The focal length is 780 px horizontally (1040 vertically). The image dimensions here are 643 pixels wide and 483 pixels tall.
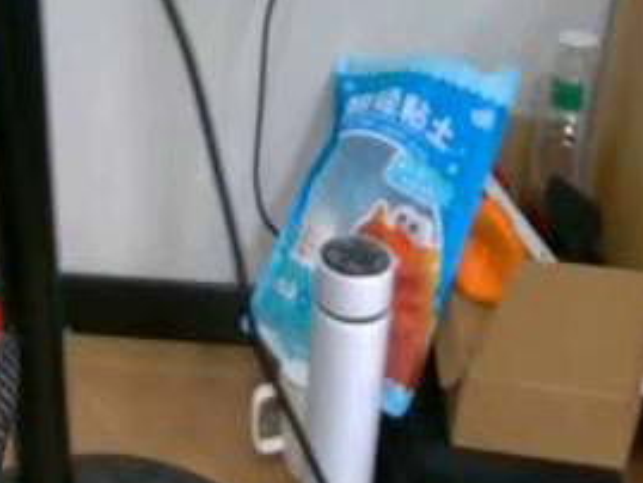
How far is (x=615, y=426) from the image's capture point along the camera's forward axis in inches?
25.61

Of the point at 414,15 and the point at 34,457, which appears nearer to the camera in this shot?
the point at 34,457

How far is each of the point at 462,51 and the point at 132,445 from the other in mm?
463

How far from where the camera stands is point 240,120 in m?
0.862

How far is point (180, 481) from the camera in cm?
70.0

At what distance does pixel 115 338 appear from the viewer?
92.0cm

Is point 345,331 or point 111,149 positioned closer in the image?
point 345,331

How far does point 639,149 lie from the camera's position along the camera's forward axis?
726mm

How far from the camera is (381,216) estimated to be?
75.0 centimetres

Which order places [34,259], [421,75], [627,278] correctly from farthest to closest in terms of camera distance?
[421,75] > [627,278] > [34,259]

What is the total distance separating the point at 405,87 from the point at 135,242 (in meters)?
0.339

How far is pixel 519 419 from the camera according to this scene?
65.0 cm

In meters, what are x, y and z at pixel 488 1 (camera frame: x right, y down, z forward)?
(0.170, -0.182, 0.831)

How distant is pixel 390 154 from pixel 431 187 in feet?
0.160

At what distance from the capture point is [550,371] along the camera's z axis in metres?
0.636

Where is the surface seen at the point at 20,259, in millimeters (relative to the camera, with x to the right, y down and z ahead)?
(-167, 7, 422)

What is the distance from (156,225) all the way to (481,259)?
0.375 metres

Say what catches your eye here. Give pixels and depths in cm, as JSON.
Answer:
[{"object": "fan pole", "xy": [15, 199], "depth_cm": 40.9}, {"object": "white flask", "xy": [345, 390], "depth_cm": 65.1}]
